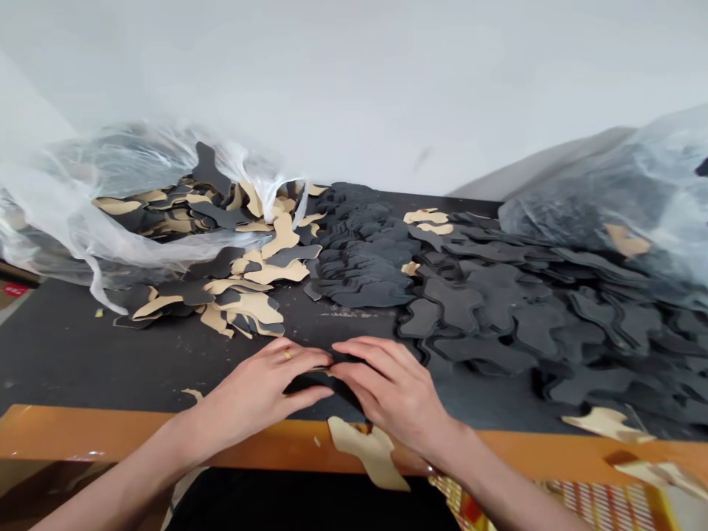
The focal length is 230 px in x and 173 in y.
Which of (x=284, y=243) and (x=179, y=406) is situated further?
(x=284, y=243)

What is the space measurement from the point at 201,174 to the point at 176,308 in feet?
0.86

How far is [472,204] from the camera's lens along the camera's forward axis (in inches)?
23.25

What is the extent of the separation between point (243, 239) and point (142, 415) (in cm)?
29.4

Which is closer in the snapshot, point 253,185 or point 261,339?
point 261,339

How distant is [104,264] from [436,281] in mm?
425

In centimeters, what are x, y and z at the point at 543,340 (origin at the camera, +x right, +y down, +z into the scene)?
(20.8, 11.3, 29.6)

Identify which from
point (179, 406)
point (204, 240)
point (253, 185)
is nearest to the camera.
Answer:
point (179, 406)

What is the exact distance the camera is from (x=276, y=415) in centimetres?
19.9

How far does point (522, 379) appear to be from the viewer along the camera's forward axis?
1.103 ft

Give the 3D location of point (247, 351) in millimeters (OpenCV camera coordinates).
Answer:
(-134, 143, 270)

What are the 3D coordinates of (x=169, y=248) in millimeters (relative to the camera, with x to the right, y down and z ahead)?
(-221, -28, 246)

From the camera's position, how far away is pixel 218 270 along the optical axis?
1.034 ft

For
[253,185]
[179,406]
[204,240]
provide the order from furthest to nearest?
[253,185] → [204,240] → [179,406]

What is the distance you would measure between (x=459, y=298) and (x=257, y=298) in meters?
0.26

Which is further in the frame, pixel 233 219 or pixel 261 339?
pixel 233 219

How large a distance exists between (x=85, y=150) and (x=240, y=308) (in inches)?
11.60

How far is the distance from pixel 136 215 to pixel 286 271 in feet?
0.66

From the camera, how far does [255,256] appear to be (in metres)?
0.33

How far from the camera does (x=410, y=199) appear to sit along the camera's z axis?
553 millimetres

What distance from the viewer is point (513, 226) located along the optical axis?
20.14 inches

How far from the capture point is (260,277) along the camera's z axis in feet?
1.00

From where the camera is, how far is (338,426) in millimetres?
244
